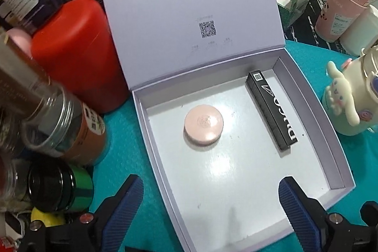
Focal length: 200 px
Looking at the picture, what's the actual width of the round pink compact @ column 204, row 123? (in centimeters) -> About 5.0 centimeters
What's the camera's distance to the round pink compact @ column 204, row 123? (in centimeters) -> About 25.0 centimeters
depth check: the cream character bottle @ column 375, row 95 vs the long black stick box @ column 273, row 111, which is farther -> The long black stick box
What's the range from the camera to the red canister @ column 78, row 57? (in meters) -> About 0.166 meters
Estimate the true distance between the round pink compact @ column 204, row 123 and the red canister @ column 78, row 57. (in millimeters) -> About 170 millimeters
